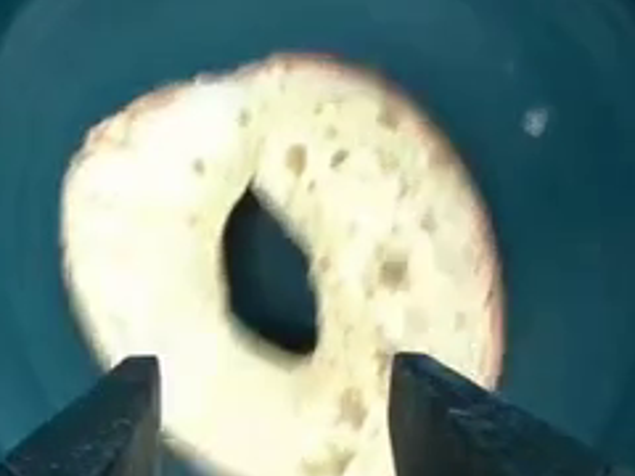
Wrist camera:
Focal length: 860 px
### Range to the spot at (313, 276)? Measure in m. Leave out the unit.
0.200

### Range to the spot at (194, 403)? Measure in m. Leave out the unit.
0.196

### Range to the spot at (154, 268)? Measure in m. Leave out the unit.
0.195

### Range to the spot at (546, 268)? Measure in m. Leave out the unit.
0.191

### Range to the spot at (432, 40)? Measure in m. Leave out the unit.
0.192

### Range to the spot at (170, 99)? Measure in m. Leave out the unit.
0.193

